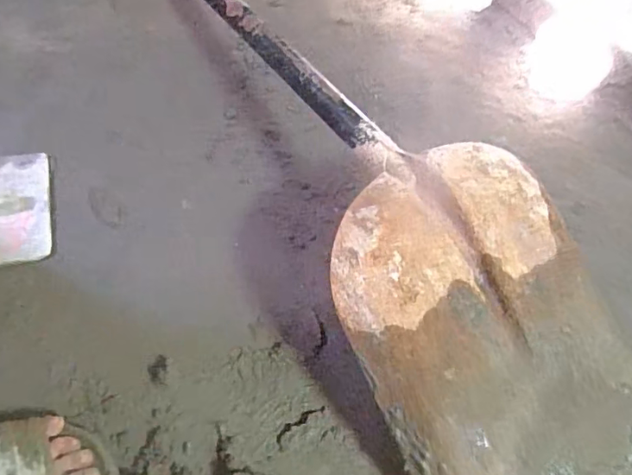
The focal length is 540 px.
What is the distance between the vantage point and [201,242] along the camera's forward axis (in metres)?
0.64

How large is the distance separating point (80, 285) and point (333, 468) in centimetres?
33.8

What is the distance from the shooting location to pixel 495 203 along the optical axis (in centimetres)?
51.6

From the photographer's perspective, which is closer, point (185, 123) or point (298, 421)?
point (298, 421)

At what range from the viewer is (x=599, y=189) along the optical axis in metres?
0.71

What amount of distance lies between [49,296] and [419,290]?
0.40m

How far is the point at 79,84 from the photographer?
0.71 meters

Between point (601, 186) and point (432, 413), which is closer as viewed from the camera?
point (432, 413)

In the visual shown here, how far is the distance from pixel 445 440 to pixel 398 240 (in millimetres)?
180

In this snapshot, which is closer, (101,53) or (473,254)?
(473,254)

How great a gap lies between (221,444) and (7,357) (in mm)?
243

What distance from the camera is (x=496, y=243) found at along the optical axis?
512mm

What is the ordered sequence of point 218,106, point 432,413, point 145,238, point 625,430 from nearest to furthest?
point 432,413 → point 625,430 → point 145,238 → point 218,106

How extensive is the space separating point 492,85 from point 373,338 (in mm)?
448

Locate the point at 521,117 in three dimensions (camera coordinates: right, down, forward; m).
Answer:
(0.267, -0.157, 0.745)

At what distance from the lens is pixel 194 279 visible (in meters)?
0.62

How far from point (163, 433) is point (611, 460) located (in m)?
0.43

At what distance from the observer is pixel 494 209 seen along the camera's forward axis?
1.689ft

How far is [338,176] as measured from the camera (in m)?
0.68

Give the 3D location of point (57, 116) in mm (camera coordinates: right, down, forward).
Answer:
(-341, -159, 687)

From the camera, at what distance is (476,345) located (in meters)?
0.49

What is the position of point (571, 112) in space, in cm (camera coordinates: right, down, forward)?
(33.5, -16.5, 75.2)

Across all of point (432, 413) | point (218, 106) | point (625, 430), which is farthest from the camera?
point (218, 106)
